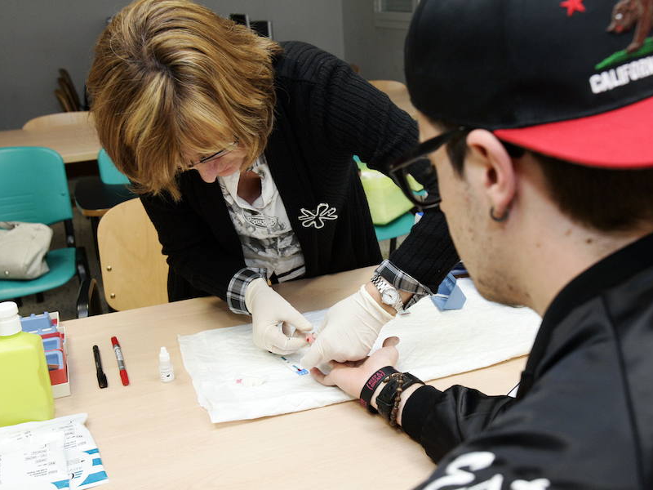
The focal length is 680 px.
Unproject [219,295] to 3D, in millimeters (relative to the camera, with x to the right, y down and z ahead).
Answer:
(-228, 107, 1456)

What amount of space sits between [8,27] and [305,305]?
5.20m

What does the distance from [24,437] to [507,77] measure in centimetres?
90

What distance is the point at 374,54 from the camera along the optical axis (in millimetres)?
5802

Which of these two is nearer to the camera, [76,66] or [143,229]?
[143,229]

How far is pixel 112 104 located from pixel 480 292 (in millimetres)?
718

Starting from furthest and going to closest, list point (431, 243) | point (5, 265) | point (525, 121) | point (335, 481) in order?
point (5, 265), point (431, 243), point (335, 481), point (525, 121)

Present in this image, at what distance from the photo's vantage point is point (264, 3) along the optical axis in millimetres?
6128

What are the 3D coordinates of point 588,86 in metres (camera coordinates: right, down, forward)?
(0.22, -0.13, 0.57)

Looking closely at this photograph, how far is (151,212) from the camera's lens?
4.90 ft

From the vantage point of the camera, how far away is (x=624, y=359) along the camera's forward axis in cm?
53

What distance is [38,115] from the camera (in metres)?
5.89

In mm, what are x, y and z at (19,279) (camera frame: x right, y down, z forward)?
(-1106, 125, 2487)

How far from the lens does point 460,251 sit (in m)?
0.73

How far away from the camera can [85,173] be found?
14.2 feet

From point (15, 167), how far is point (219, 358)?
1.74m

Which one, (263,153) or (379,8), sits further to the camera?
(379,8)

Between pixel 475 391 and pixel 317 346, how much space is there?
30 cm

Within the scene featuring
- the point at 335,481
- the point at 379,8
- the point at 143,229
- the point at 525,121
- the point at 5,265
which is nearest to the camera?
the point at 525,121

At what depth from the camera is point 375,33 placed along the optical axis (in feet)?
18.8

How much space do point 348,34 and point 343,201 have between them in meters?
5.06

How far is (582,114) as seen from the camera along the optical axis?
0.58 m

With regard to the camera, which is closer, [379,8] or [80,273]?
[80,273]
